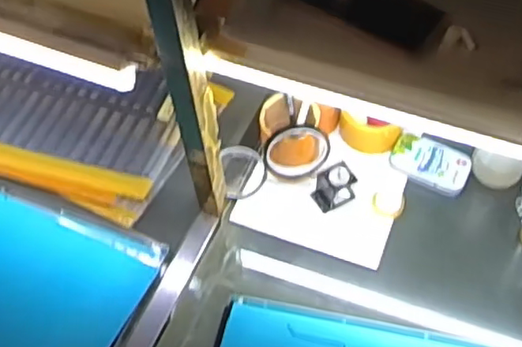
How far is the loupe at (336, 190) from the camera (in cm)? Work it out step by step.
Opposite edges: (312, 199), (356, 177)
Real span ≈ 6.9 cm
Span in pixels = sqrt((356 - 312)^2 + (199 - 177)^2) = 49 px
Focal length ≈ 600 px
Depth = focal length * real span / span in pixels = 600 * 6.9 / 49 = 84.5 cm
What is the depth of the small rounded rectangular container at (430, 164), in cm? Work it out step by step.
Opposite edges: (394, 146), (468, 179)
Real span ≈ 11.7 cm
Span in pixels = sqrt((468 - 394)^2 + (179 - 146)^2) = 81 px
Depth = focal length * real span / span in pixels = 600 * 11.7 / 81 = 86.7 cm
